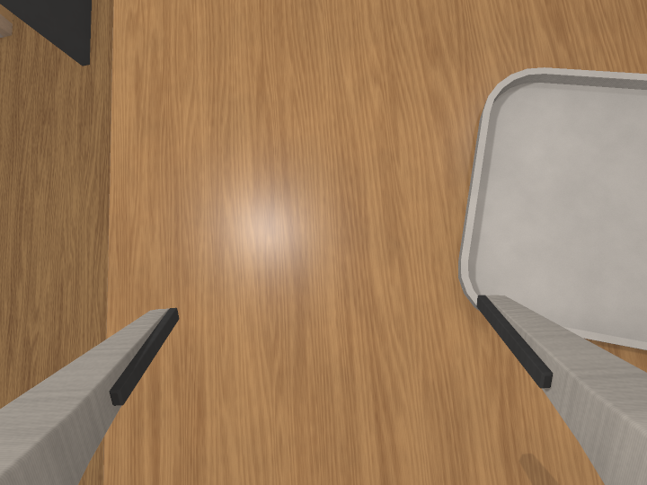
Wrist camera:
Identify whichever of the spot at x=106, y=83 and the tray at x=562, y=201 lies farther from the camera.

The farther one is the spot at x=106, y=83.

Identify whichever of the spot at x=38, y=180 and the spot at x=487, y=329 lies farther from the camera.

The farther one is the spot at x=38, y=180.

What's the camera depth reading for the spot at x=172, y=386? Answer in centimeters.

It's roughly 40.8 cm from the lens.

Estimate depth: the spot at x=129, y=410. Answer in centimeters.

Estimated at 41.2 cm.

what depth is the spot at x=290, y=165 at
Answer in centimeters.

The spot at x=290, y=165 sits about 42.2 cm away.

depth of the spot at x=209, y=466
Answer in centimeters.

It's roughly 38.8 cm from the lens.

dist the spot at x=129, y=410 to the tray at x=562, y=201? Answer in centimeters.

About 46.6 cm.

